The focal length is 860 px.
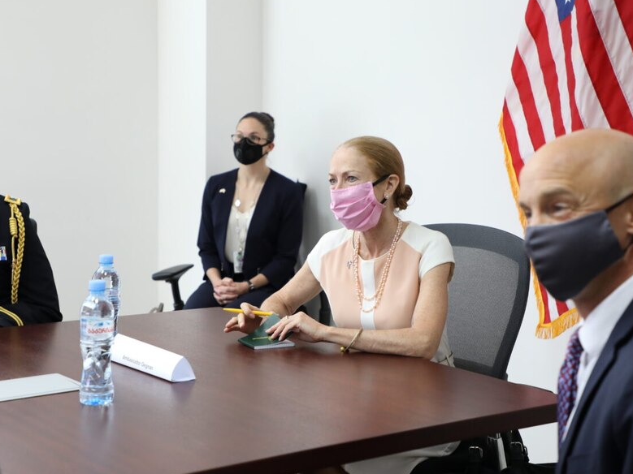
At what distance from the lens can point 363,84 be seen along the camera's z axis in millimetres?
4135

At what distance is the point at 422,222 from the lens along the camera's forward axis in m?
3.83

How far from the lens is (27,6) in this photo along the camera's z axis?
4.82 meters

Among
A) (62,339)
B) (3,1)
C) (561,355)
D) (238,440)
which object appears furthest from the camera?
(3,1)

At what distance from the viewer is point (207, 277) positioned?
4.46 metres

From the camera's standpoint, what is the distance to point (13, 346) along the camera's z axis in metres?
2.27

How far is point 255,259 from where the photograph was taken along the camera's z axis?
440 cm

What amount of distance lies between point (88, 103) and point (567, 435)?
432 cm

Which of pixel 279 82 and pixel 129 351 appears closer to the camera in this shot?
pixel 129 351

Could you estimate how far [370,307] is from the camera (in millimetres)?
2539

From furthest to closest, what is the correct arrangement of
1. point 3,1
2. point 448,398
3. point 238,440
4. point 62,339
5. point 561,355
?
point 3,1
point 561,355
point 62,339
point 448,398
point 238,440

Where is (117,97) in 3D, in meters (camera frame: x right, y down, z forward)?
(-1.21, -0.85, 5.21)

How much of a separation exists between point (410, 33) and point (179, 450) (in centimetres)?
278

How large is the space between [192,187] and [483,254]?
2772 mm

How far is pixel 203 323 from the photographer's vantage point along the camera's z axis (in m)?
2.65

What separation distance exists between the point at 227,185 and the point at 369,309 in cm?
215

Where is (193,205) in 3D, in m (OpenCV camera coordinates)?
(-0.72, -0.18, 5.06)

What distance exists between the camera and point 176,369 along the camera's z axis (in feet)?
6.27

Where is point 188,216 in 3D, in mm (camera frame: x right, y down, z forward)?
(-763, -124, 5132)

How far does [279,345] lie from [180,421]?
0.74 m

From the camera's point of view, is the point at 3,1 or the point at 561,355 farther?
the point at 3,1

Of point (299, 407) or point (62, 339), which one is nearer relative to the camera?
point (299, 407)

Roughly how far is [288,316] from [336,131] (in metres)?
2.03
